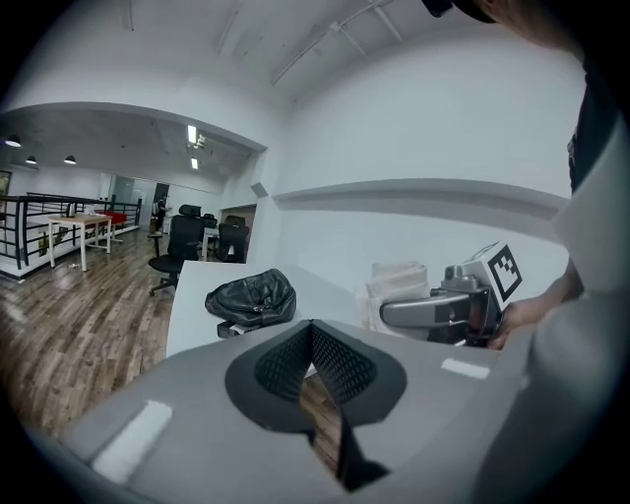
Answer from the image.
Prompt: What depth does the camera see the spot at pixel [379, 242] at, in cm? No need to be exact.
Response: 91cm

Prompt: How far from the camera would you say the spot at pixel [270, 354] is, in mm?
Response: 67mm

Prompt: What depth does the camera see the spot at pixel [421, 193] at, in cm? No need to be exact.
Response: 72cm

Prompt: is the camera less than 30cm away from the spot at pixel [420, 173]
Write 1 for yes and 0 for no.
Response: 0

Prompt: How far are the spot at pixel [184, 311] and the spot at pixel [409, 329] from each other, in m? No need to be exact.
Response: 0.62m

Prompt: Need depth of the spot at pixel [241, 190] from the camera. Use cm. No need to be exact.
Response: 338cm

